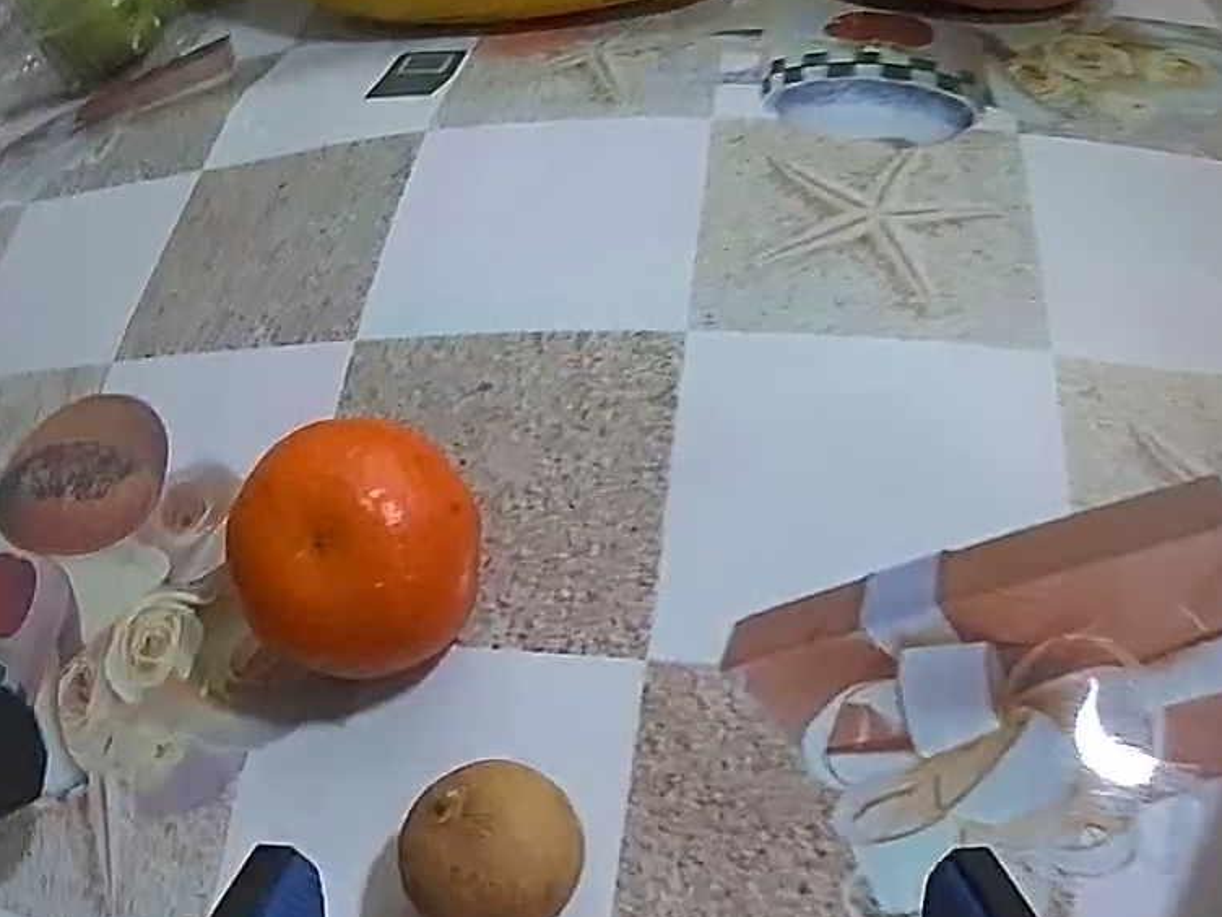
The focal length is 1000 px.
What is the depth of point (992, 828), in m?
0.13
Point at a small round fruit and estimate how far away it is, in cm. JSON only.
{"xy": [488, 851], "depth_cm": 12.5}
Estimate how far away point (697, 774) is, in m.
0.15
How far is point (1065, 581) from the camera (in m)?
0.15
